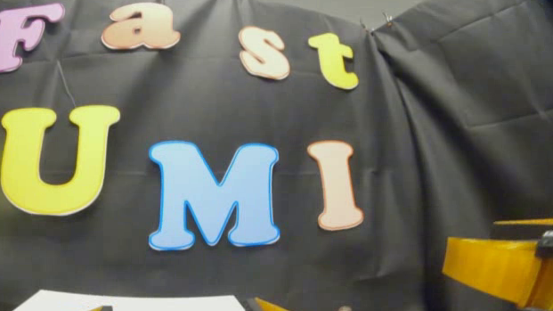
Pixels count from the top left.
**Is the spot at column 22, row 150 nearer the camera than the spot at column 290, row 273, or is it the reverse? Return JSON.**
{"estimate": "spot at column 22, row 150"}

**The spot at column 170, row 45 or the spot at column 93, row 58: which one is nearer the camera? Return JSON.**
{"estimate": "spot at column 93, row 58"}

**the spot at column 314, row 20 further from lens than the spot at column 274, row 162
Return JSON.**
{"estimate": true}

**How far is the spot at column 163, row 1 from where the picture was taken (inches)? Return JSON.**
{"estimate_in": 33.0}

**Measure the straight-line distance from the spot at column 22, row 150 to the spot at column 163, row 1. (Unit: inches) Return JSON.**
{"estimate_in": 29.7}

